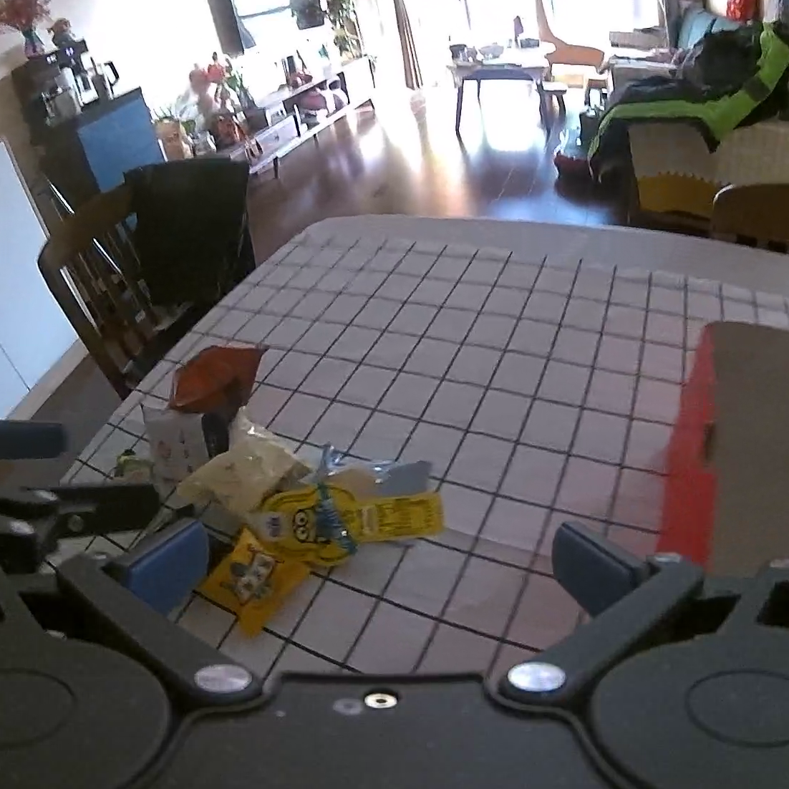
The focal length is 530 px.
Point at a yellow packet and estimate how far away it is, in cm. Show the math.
Pixel: (252, 581)
Endpoints: (225, 557), (281, 604)
Size in the image = √((281 − 225)² + (604 − 557)²) = 73 px
Physical size ≈ 4.4 cm
Distance from the camera = focal length × physical size ÷ size in the image = 530 × 4.4 ÷ 73 = 31.9 cm
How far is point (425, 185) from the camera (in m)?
2.734
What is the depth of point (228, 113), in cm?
271.1
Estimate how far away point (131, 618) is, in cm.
6.4
